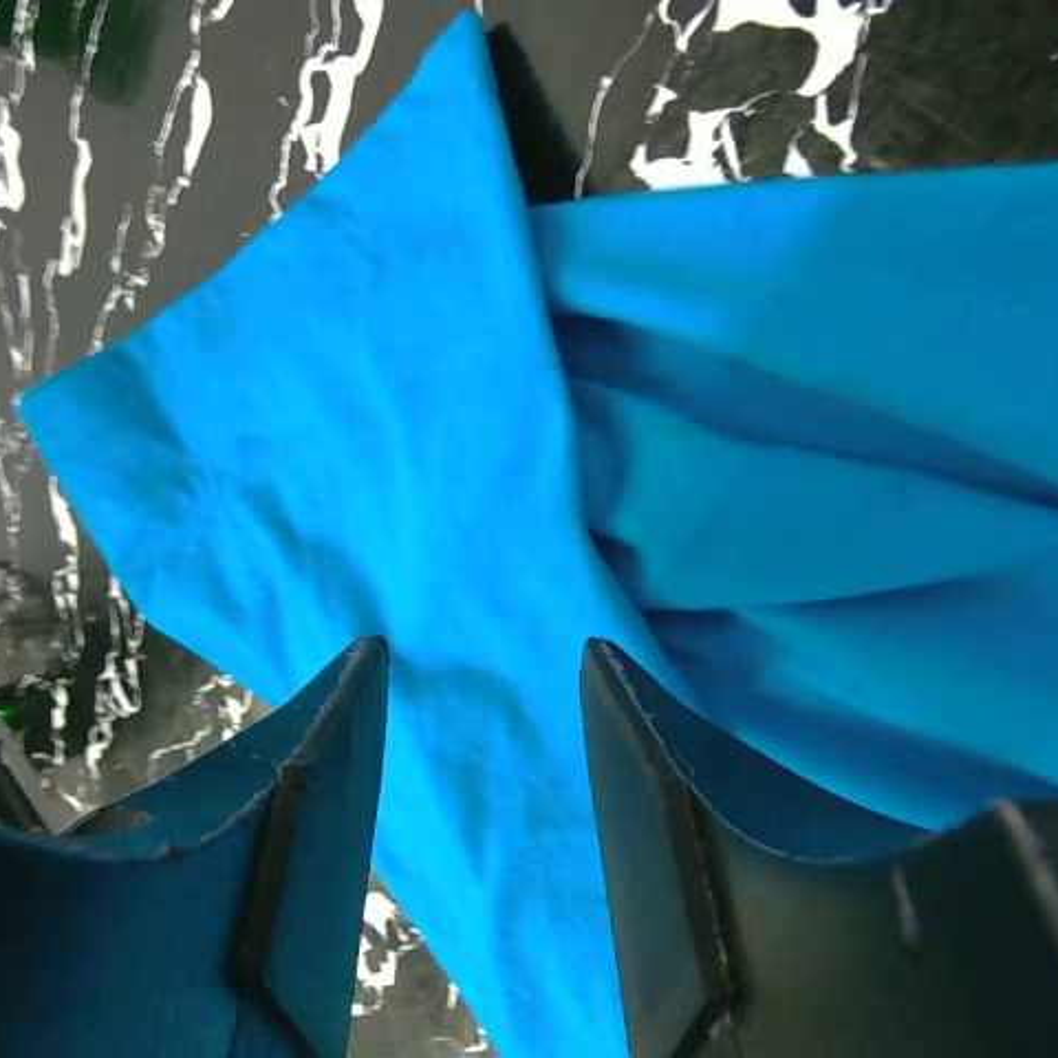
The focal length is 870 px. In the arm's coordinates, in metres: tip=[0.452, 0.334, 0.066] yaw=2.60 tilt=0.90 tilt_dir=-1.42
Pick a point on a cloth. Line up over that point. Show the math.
Cloth: pixel (832, 446)
Where the gripper would land: (589, 603)
Offset right in the picture ~ 0.044 m
Offset up in the picture ~ 0.034 m
Picture right, in the arm's axes = (cos(yaw), sin(yaw)) = (cos(2.60), sin(2.60)) = (-0.857, 0.516)
Picture up, in the arm's axes = (-sin(yaw), cos(yaw)) = (-0.516, -0.857)
Move = offset right * picture right + offset up * picture up = 0.044 * (-0.857, 0.516) + 0.034 * (-0.516, -0.857) = (-0.055, -0.006) m
Target = tip + move = (0.452, 0.334) + (-0.055, -0.006) = (0.397, 0.328) m
Distance to move = sqrt((-0.055)**2 + (-0.006)**2) = 0.055 m
Already lined up (within 0.02 m)? 0.055 >= 0.02, so no
